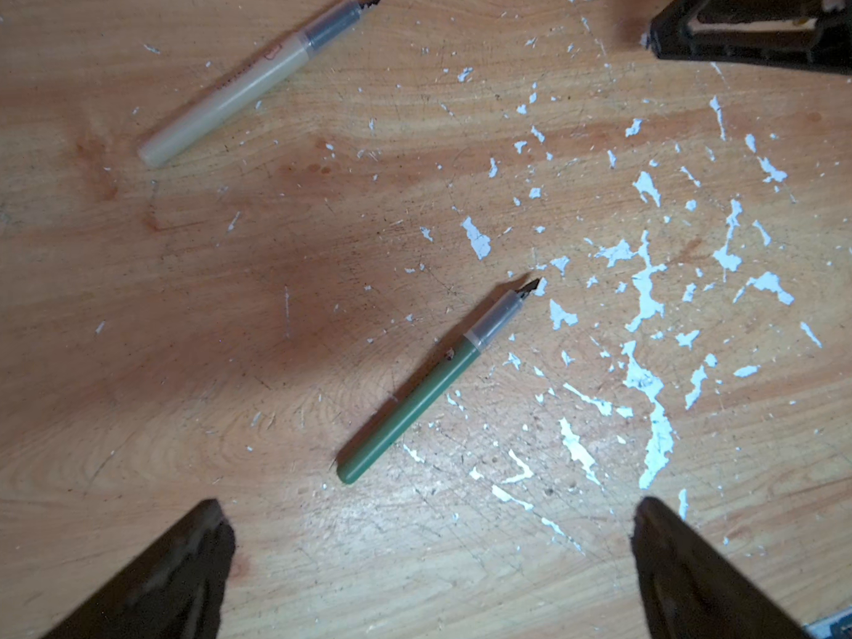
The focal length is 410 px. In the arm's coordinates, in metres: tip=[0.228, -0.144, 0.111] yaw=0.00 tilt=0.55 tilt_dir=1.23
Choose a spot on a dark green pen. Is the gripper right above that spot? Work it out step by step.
Dark green pen: at (426, 388)
Going straight down, the gripper lands at: (382, 414)
Error right in the image ≈ 0.019 m
Error up in the image ≈ 0.011 m
Image right, in the arm's axes = (cos(yaw), sin(yaw)) = (cos(0.00), sin(0.00)) = (1.000, 0.000)
Image up, in the arm's axes = (-sin(yaw), cos(yaw)) = (0.000, 1.000)
Move = error right × image right + error up × image up = 0.019 × (1.000, 0.000) + 0.011 × (0.000, 1.000) = (0.019, 0.011) m
Target = tip + move = (0.228, -0.144) + (0.019, 0.011) = (0.247, -0.133) m
Length of the move = √(0.019² + 0.011²) = 0.022 m
Lined up (within 0.02 m)? 0.022 ≥ 0.02, so no
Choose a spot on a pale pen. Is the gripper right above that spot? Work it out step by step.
Pale pen: at (241, 89)
Going straight down, the gripper lands at: (382, 414)
Error right in the image ≈ -0.060 m
Error up in the image ≈ 0.131 m
Image right, in the arm's axes = (cos(yaw), sin(yaw)) = (cos(0.00), sin(0.00)) = (1.000, 0.000)
Image up, in the arm's axes = (-sin(yaw), cos(yaw)) = (0.000, 1.000)
Move = error right × image right + error up × image up = -0.060 × (1.000, 0.000) + 0.131 × (0.000, 1.000) = (-0.060, 0.131) m
Target = tip + move = (0.228, -0.144) + (-0.060, 0.131) = (0.168, -0.013) m
Length of the move = √((-0.060)² + 0.131²) = 0.144 m
Lined up (within 0.02 m)? 0.144 ≥ 0.02, so no
